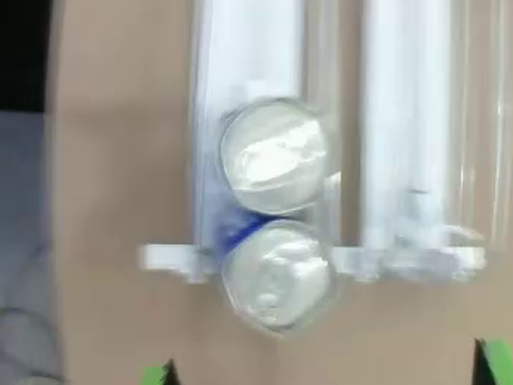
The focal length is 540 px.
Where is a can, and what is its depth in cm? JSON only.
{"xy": [276, 145], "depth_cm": 22.8}
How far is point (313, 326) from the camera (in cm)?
38.8
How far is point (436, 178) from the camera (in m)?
0.389
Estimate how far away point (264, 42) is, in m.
0.354
